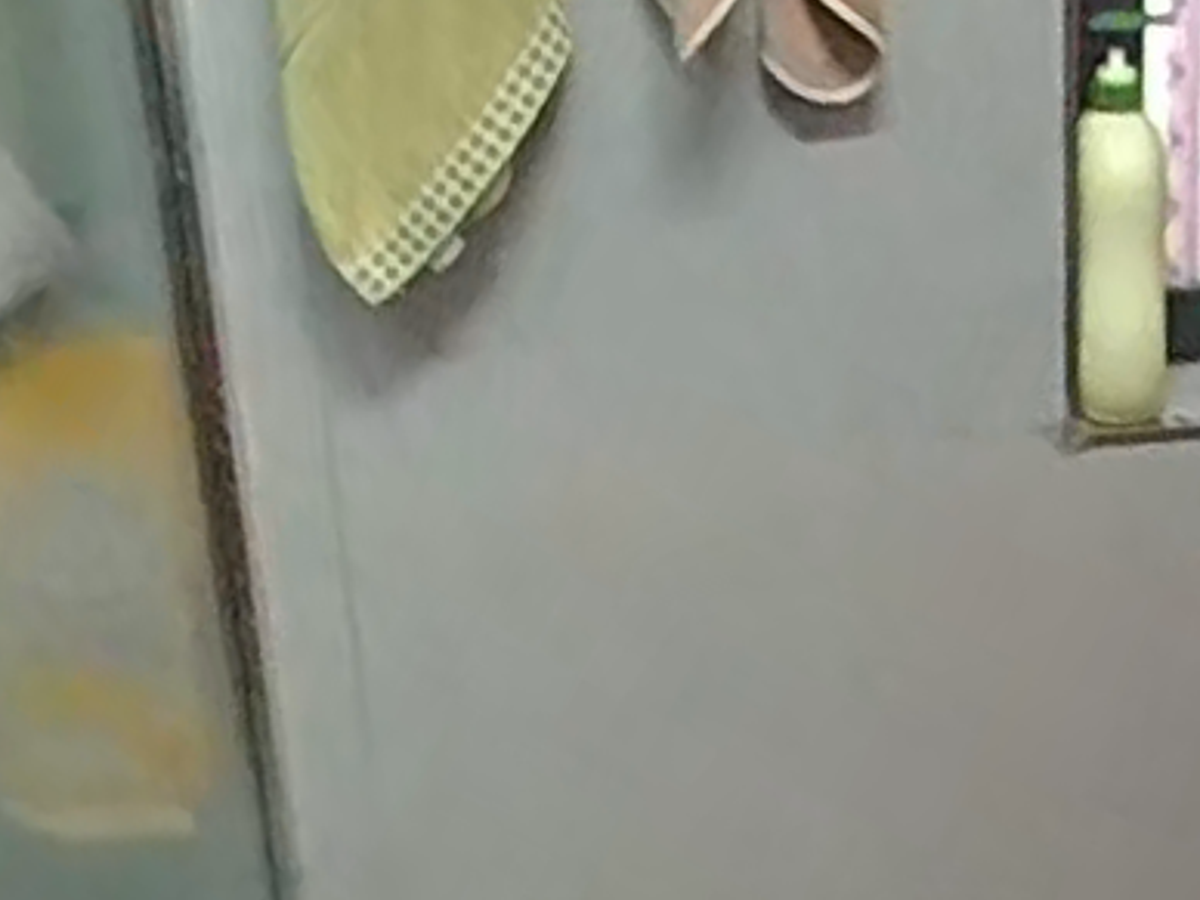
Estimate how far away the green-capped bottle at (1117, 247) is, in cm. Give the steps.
Opposite edges: (1122, 12), (1122, 433)
True size ≈ 28.3 cm
Apparent size = 433 - 12 = 421 px
Focal length ≈ 1890 px
Distance = focal length × true size / apparent size = 1890 × 28.3 / 421 = 127.0 cm
